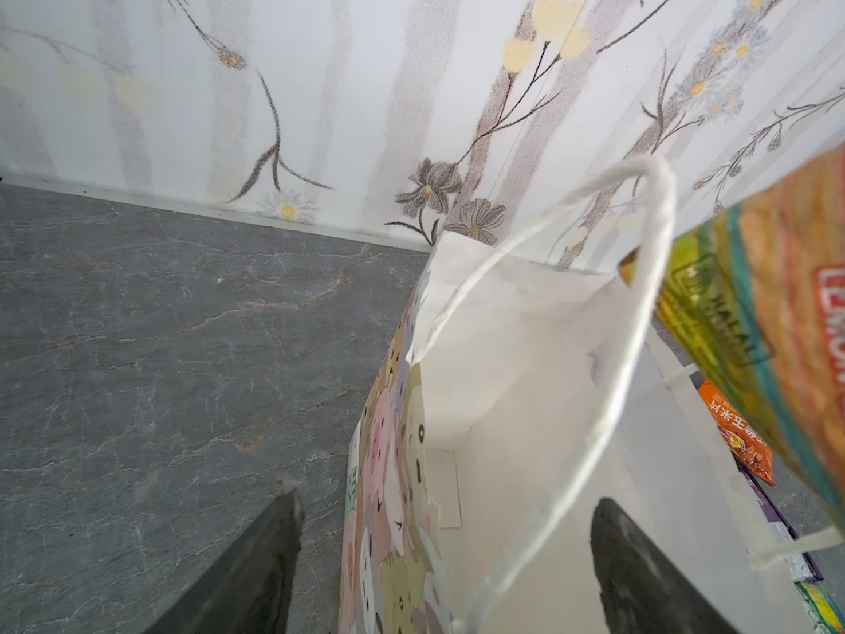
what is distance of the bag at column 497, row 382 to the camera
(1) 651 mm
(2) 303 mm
(2)
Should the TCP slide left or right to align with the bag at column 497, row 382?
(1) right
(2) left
(1)
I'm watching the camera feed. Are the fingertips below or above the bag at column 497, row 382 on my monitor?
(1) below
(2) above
(1)
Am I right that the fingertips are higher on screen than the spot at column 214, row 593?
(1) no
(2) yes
(2)
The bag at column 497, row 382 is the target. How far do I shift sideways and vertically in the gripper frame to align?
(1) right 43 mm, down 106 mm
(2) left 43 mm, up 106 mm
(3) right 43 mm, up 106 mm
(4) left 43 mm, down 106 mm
(1)
